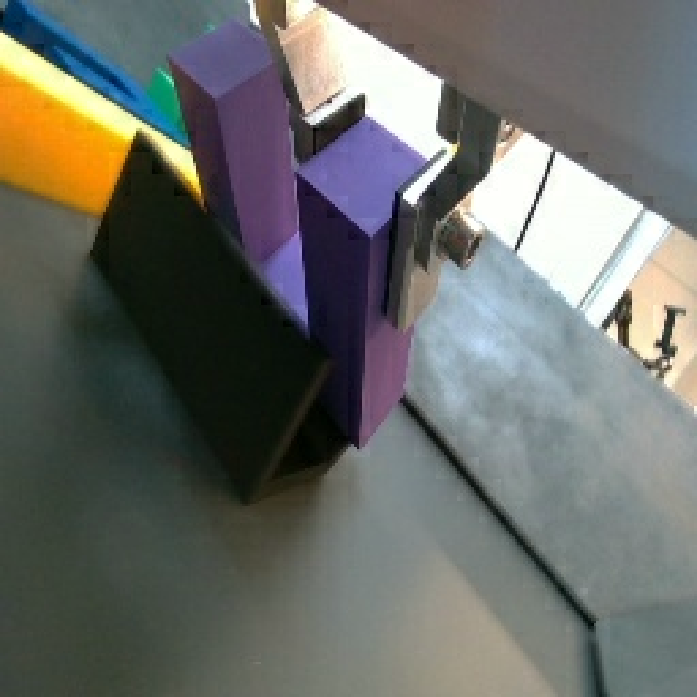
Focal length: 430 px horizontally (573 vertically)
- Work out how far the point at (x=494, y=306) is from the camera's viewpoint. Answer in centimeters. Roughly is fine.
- 42 cm
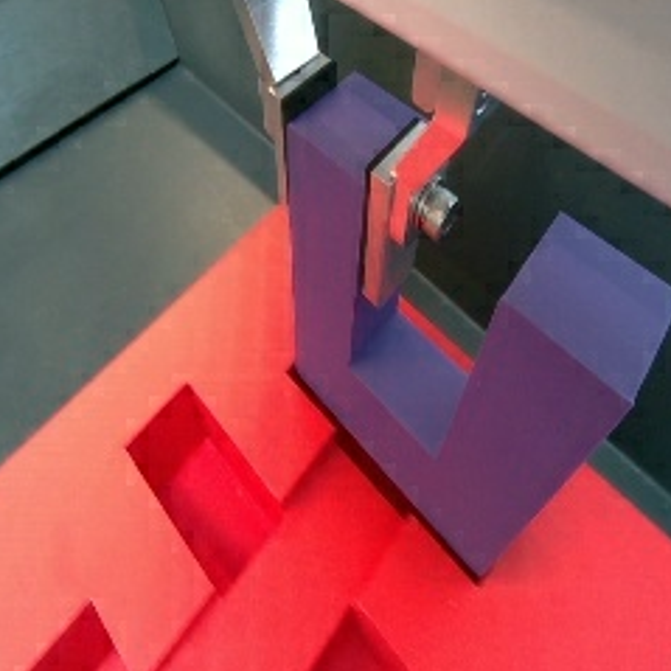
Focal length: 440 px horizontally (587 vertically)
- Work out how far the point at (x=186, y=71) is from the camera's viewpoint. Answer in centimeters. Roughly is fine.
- 40 cm
